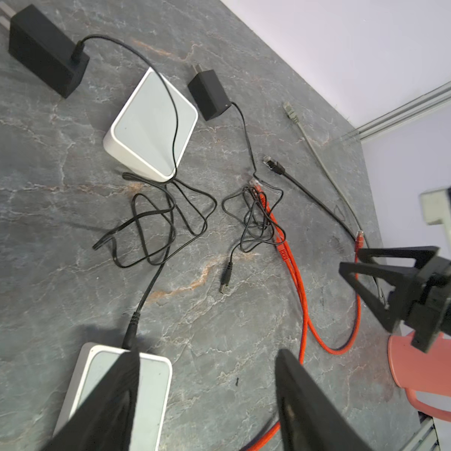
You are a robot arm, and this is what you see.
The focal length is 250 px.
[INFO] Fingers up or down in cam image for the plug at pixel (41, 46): up
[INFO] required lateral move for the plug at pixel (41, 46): left
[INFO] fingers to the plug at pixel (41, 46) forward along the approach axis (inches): 6.5
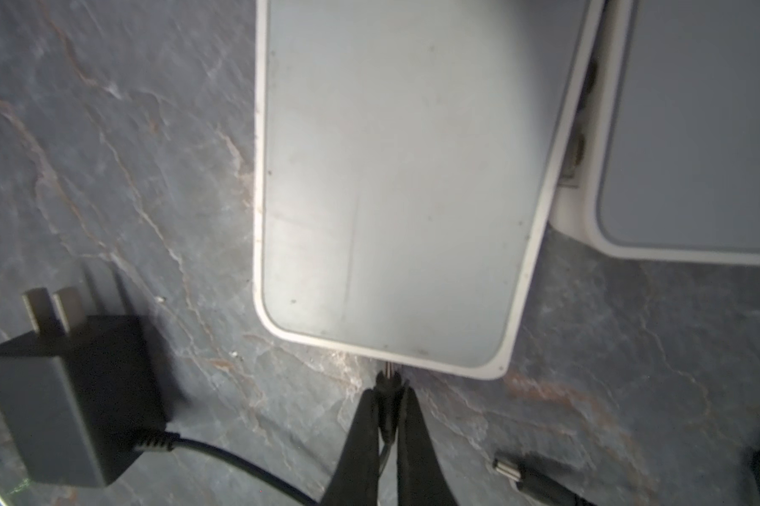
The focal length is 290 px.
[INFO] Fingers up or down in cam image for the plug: up
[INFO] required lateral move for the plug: left
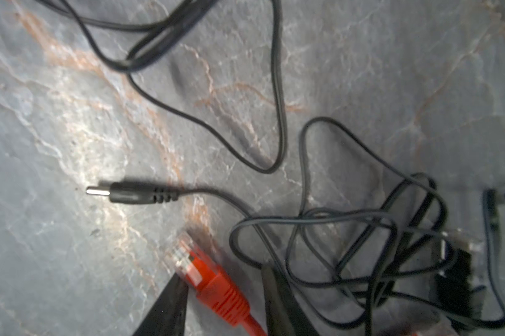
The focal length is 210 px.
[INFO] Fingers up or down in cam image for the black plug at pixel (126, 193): up
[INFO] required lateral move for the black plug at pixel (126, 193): left
